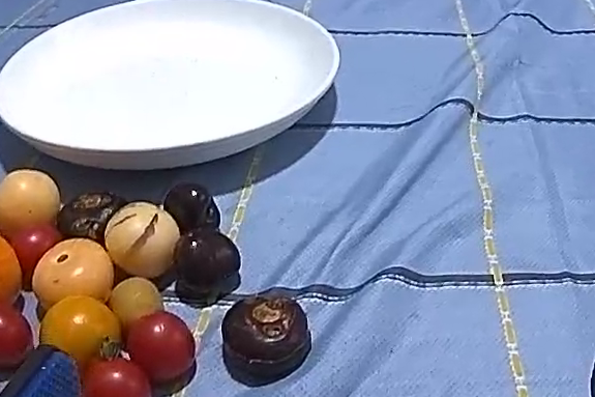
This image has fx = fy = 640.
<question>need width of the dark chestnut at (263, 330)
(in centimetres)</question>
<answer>The physical width of the dark chestnut at (263, 330) comes out to 3.9 centimetres.</answer>
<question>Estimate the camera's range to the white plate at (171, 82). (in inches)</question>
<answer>Along the camera's viewing axis, the white plate at (171, 82) is 18.9 inches out.</answer>
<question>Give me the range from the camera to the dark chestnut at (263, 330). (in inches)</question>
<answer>In camera coordinates, the dark chestnut at (263, 330) has a depth of 10.7 inches.</answer>
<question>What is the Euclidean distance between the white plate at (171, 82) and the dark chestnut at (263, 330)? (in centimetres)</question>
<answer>Straight-line distance, the white plate at (171, 82) to the dark chestnut at (263, 330): 26.8 centimetres.</answer>
